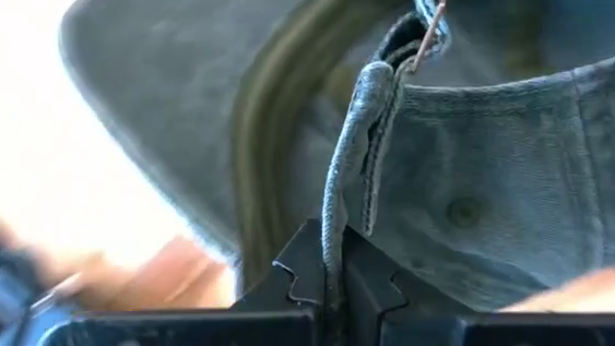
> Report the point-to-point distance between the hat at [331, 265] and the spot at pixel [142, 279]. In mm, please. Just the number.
215
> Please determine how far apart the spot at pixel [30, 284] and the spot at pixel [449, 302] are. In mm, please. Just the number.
293
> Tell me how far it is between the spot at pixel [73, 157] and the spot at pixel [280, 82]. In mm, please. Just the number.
152
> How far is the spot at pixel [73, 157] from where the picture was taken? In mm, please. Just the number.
232
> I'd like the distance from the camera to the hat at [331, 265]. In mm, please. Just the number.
76
